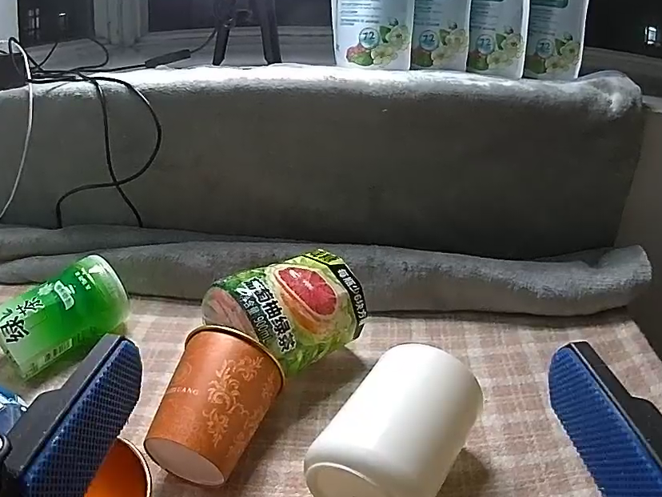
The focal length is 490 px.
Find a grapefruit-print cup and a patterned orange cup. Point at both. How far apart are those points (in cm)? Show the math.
Grapefruit-print cup: pixel (292, 314), depth: about 31.8 cm
Patterned orange cup: pixel (220, 402), depth: about 25.8 cm
Gap across the image: about 5.4 cm
Depth gap = 31.8 - 25.8 = 6.0 cm
Distance = sqrt(gap across the image^2 + depth gap^2) = sqrt(5.4^2 + 6.0^2) = 8.1 cm
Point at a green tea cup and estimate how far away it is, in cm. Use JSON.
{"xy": [60, 314], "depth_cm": 33.5}
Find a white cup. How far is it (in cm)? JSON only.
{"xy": [396, 442], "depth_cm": 21.8}
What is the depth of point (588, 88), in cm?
41.9
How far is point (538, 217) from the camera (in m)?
0.449
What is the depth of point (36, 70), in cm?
46.0
